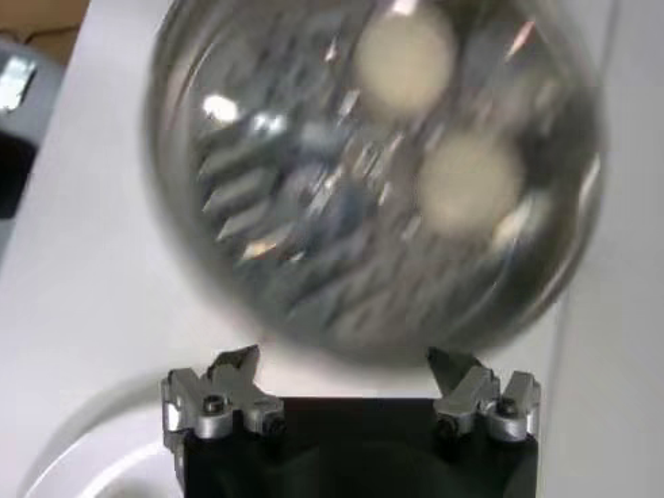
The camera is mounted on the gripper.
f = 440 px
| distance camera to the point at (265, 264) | 0.316 m |
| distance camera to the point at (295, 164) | 0.326 m |
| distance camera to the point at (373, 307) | 0.328 m |
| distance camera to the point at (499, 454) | 0.142 m |
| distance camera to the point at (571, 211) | 0.293 m |
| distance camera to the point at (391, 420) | 0.156 m |
